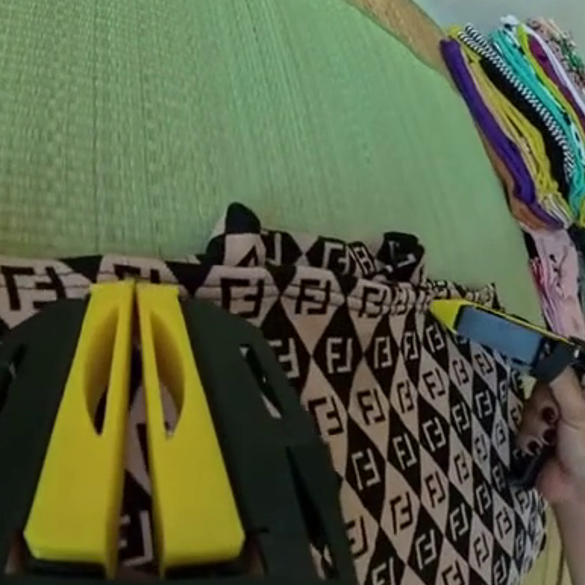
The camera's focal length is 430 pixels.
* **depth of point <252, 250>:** 24.6cm
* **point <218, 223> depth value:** 26.9cm
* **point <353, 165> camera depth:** 44.0cm
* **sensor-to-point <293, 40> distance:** 44.5cm
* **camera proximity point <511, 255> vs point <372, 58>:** Point <372, 58>
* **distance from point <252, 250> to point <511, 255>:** 73.5cm
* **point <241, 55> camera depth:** 36.6cm
